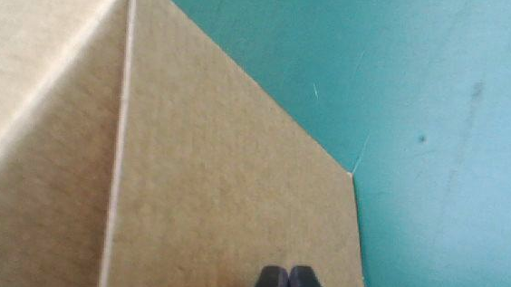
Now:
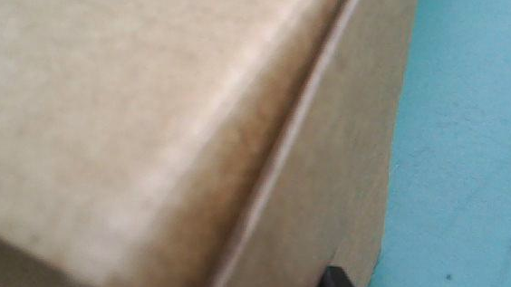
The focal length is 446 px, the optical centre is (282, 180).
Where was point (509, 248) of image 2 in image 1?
[473, 96]
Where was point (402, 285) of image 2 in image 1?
[385, 158]
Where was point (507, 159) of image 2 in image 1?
[460, 12]
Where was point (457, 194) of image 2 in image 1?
[419, 61]
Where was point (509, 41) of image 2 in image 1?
out of view
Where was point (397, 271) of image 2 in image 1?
[378, 147]
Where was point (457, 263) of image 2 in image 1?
[429, 124]
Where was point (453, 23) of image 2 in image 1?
out of view
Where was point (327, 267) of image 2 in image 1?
on the gripper
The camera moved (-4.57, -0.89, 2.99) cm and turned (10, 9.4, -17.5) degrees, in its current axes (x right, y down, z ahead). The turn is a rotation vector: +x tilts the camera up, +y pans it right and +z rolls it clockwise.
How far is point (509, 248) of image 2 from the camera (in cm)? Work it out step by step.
In image 1: (473, 96)
Lens distortion: small
Corrected for the turn = (473, 96) rotated by (-10, -9.4, 17.5) degrees = (395, 223)
Disparity in x = 395 − 509 = -114 px
Pixels from centre = 395 − 282 = 113 px
Depth = (focal length × move right − pixels from centre × move ahead) ÷ disparity = (446 × (-4.57) − 113 × 2.99) ÷ (-114) = (-2038.22 − 337.87) ÷ (-114) = -2376.09 ÷ (-114) = 20.8 cm
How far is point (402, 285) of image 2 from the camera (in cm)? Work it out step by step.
In image 1: (385, 158)
Lens distortion: small
Corrected for the turn = (385, 158) rotated by (-10, -9.4, 17.5) degrees = (302, 255)
Disparity in x = 302 − 402 = -100 px
Pixels from centre = 302 − 282 = 20 px
Depth = (focal length × move right − pixels from centre × move ahead) ÷ disparity = (446 × (-4.57) − 20 × 2.99) ÷ (-100) = (-2038.22 − 59.8) ÷ (-100) = -2098.02 ÷ (-100) = 21.0 cm
